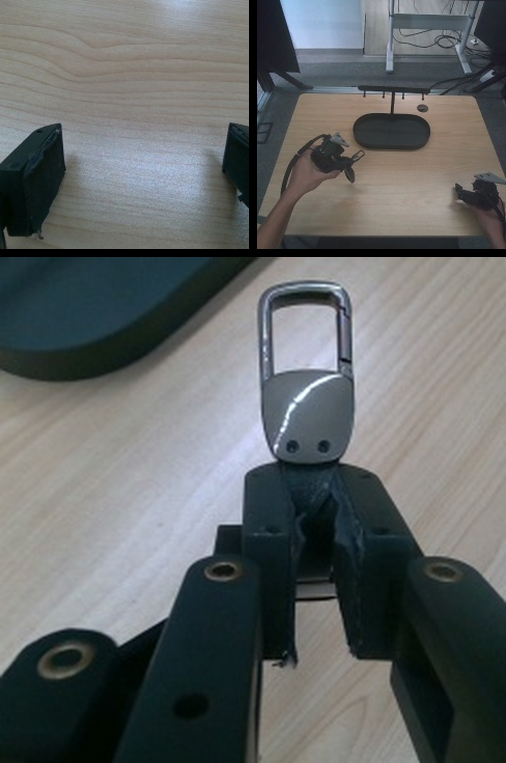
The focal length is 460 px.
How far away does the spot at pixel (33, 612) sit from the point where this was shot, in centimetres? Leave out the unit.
22.5
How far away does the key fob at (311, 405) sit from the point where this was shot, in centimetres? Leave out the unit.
11.8
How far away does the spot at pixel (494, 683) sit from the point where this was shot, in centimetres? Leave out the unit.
5.2
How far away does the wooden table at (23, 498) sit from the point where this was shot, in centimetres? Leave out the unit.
23.9
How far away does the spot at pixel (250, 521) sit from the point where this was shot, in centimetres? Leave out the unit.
9.1
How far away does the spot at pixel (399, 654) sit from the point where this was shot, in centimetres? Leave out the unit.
8.3
